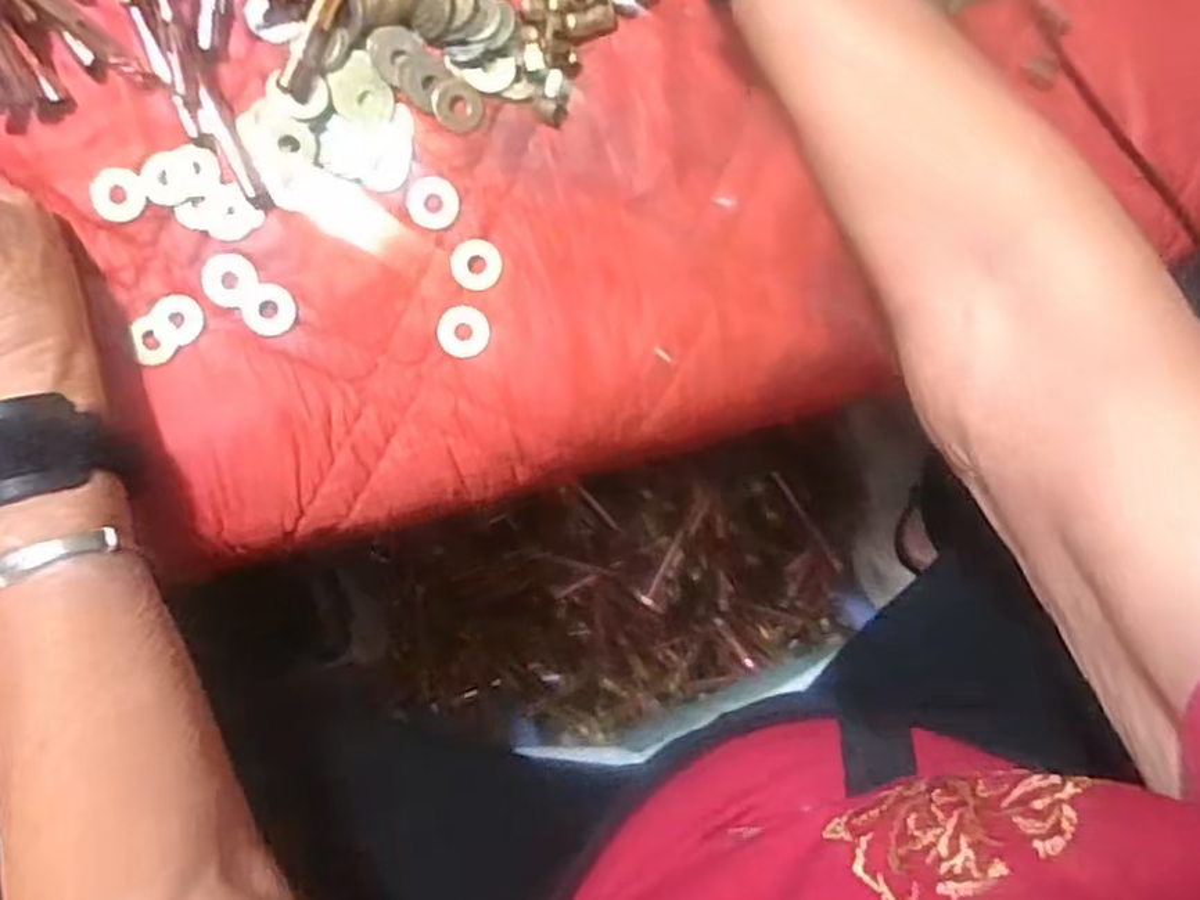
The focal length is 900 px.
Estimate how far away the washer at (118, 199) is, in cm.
38.2
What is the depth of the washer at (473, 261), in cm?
39.6
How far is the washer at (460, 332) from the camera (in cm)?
39.8
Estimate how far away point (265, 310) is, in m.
0.386
